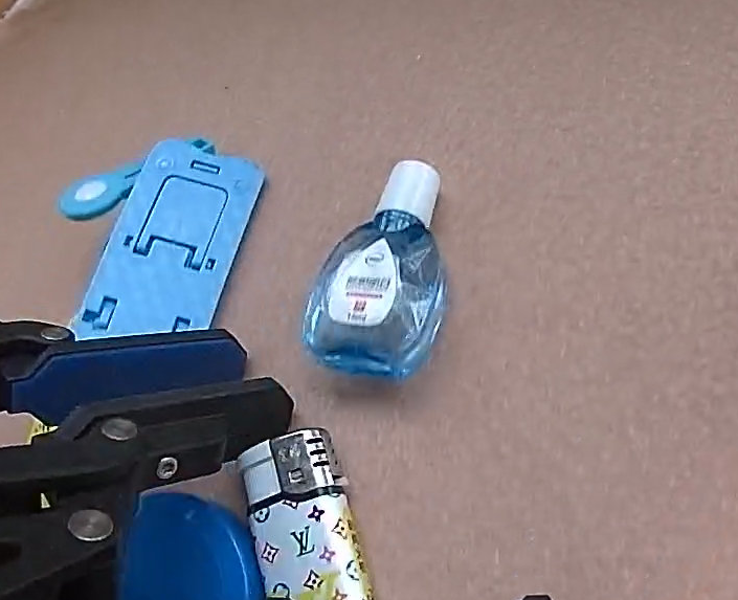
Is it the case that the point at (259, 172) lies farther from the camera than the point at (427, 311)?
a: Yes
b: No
a
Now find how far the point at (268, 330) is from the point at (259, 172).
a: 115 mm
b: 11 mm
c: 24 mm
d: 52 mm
d
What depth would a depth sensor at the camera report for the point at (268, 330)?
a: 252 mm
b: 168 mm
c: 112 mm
b
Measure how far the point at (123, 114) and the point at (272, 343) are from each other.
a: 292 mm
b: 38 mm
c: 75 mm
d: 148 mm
d
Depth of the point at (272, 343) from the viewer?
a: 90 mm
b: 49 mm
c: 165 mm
c
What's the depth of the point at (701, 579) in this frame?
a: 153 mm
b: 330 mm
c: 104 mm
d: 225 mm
c
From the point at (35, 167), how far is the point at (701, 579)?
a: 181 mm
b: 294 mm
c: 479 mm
b
